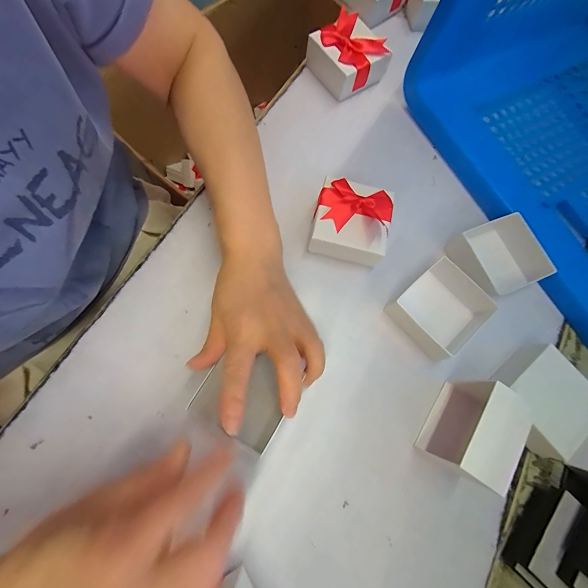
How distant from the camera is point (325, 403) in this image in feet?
0.90

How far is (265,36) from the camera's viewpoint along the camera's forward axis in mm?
1004

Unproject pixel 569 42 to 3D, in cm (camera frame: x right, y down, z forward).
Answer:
(37.2, -34.1, 41.5)

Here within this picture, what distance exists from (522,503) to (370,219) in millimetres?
279

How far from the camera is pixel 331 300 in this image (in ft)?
0.98

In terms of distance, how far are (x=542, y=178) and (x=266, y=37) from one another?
104.2 cm

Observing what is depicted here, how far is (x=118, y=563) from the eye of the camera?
13.9 cm

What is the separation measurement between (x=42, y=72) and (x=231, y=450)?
0.834ft

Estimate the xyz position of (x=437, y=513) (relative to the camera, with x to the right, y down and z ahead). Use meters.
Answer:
(0.117, 0.179, 0.250)

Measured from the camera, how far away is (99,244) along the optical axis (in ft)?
0.86

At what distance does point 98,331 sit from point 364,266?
0.26 meters

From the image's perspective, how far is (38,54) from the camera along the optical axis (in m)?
0.16

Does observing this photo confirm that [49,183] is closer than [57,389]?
Yes

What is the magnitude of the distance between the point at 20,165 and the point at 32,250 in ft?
0.16

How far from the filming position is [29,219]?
18.4 cm

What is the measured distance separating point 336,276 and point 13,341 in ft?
0.84

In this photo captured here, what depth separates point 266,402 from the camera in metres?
0.24

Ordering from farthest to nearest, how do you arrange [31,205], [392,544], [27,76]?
[392,544] → [31,205] → [27,76]

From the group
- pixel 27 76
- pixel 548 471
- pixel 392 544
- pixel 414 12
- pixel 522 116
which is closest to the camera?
pixel 27 76

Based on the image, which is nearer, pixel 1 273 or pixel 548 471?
pixel 1 273

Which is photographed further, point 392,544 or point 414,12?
point 414,12

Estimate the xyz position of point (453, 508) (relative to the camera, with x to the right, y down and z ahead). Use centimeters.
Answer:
(13.0, 17.6, 25.1)

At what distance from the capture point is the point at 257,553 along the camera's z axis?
0.782 feet
